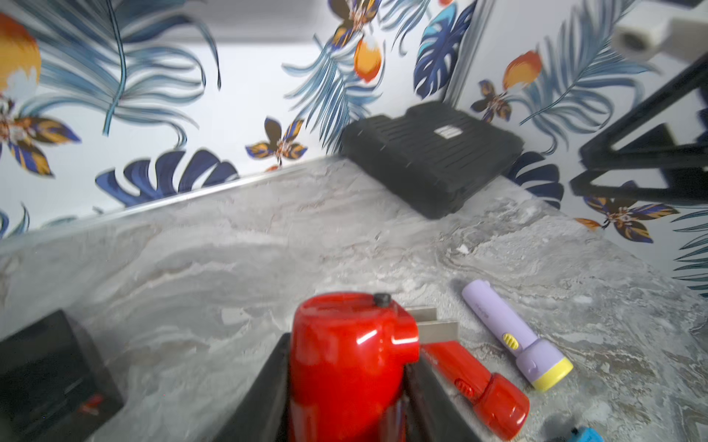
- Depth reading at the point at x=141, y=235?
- 352 mm.
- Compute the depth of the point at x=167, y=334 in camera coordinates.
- 266 mm.
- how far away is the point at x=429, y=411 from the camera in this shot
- 62 mm.
